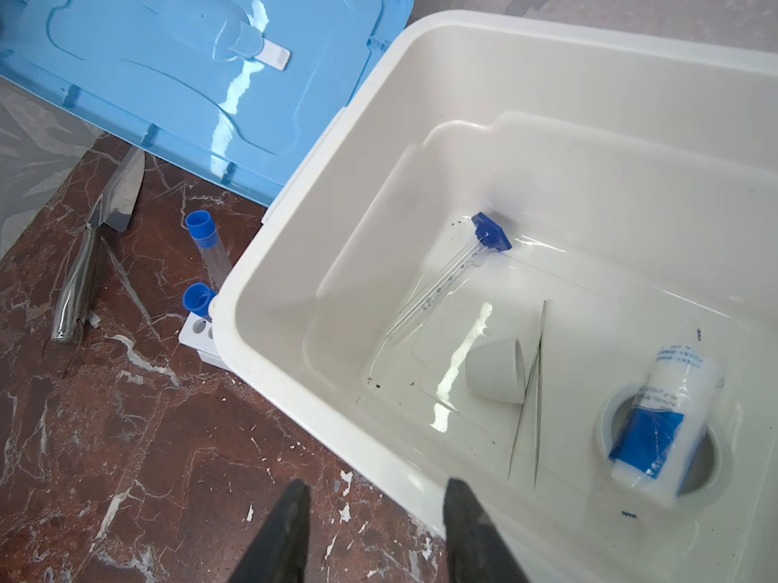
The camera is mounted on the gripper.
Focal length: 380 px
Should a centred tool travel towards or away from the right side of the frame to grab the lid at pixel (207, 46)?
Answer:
away from
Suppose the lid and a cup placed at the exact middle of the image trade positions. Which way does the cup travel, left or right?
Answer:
left
